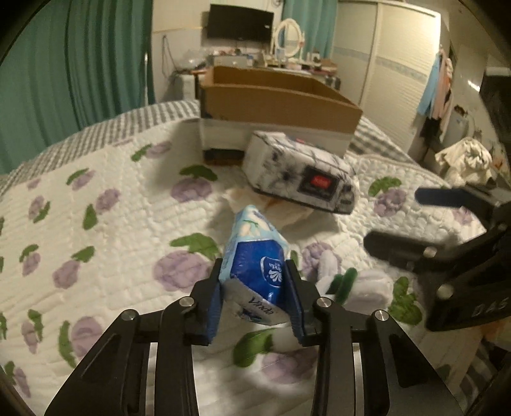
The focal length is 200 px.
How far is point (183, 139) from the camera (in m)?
0.29
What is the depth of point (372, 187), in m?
0.23
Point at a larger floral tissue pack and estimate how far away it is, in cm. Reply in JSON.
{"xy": [258, 252], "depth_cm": 10.6}
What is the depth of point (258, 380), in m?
0.11
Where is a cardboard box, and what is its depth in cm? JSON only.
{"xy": [240, 101], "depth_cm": 19.3}
